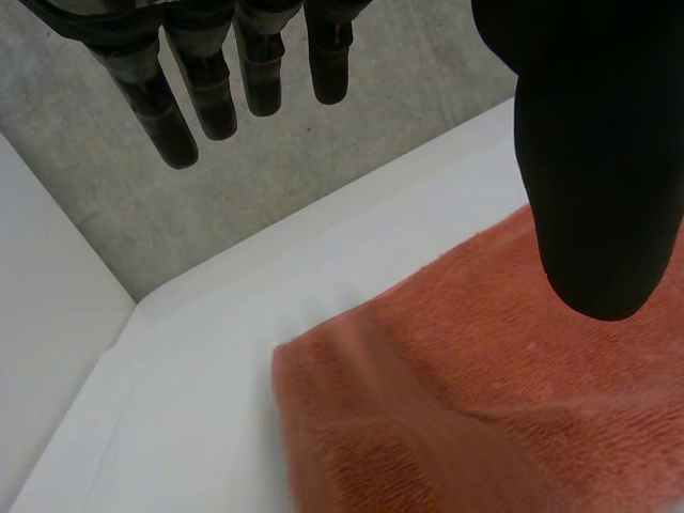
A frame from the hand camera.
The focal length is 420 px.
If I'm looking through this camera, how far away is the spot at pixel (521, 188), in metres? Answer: 0.354 metres
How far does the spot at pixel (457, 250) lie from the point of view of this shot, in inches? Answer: 12.2 inches
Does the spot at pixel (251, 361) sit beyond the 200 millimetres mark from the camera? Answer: yes
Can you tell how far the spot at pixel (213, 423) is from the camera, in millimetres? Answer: 264 millimetres
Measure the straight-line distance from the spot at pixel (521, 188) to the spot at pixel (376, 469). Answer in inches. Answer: 10.6 inches
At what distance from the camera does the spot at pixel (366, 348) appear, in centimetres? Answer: 25.8 centimetres
